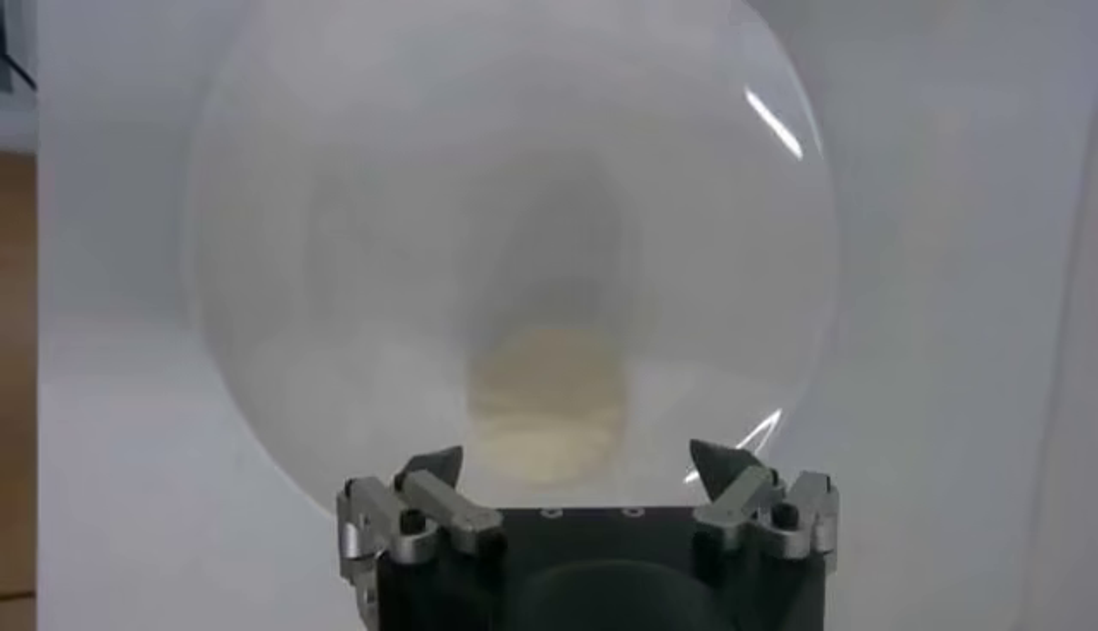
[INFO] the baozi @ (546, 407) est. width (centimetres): 8.4
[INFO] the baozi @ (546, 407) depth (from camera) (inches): 11.7
